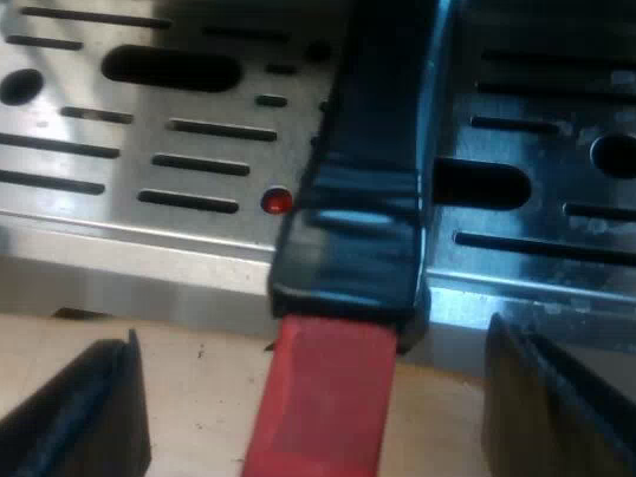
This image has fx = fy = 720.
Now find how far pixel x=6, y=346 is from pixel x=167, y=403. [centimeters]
7.3
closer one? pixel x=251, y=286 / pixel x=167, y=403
pixel x=251, y=286
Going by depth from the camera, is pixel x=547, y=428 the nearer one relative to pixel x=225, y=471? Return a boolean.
True
